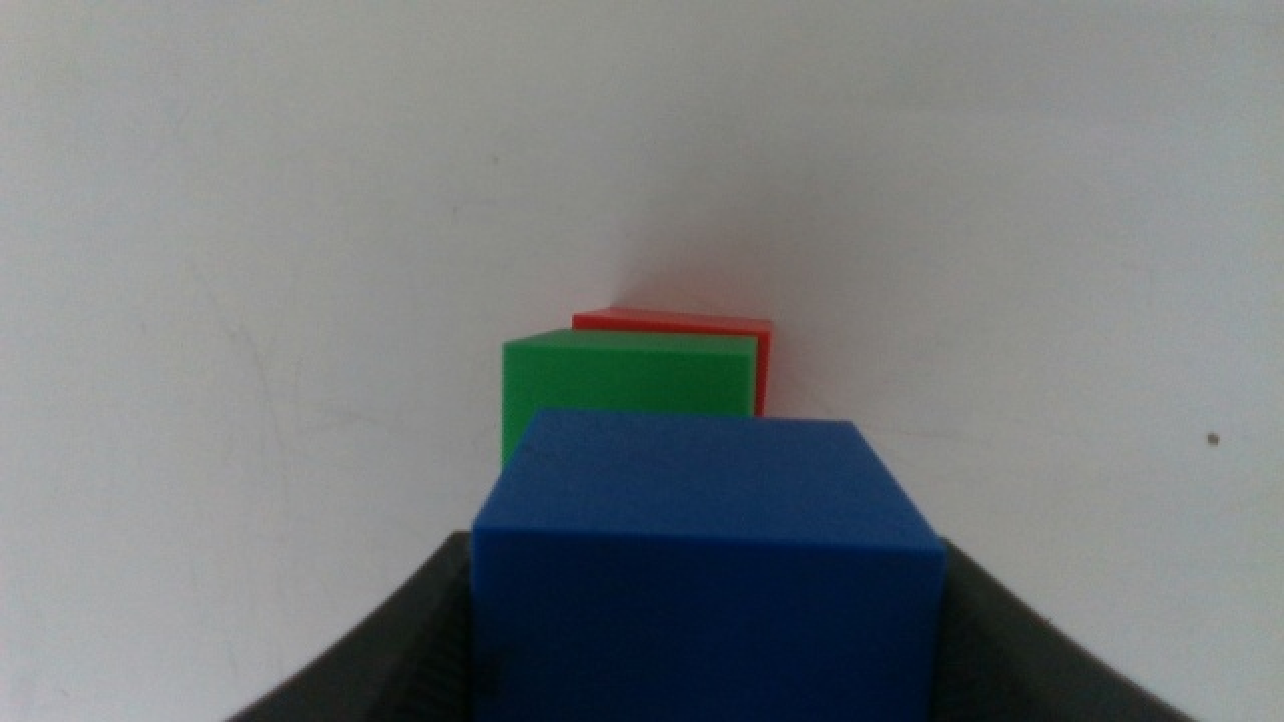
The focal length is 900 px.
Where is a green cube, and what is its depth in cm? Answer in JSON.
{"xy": [572, 370], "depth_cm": 19.2}
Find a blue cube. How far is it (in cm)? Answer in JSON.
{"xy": [711, 552], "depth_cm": 10.0}
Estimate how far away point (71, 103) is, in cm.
29.2
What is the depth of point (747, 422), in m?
0.15
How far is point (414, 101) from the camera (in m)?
0.28
